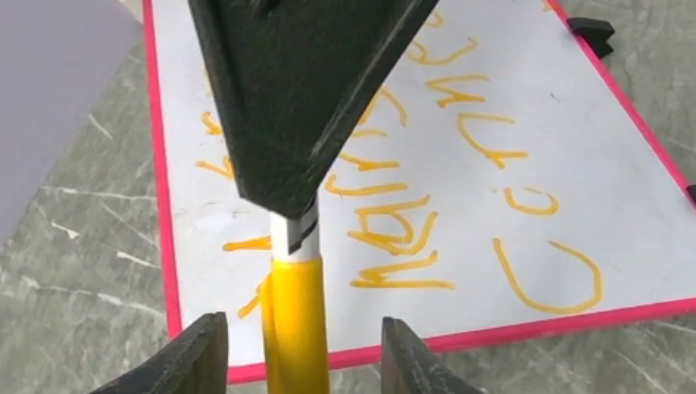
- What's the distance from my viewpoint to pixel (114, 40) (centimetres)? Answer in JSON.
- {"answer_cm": 70.0}
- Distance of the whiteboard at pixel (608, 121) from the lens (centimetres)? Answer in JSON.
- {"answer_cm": 38.0}
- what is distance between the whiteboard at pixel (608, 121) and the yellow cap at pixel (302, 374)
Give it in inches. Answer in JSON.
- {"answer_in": 11.9}
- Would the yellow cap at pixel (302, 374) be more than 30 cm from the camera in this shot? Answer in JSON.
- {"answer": false}
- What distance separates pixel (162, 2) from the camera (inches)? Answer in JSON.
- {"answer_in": 15.9}
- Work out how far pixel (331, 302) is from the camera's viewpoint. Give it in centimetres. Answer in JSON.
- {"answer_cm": 27.3}
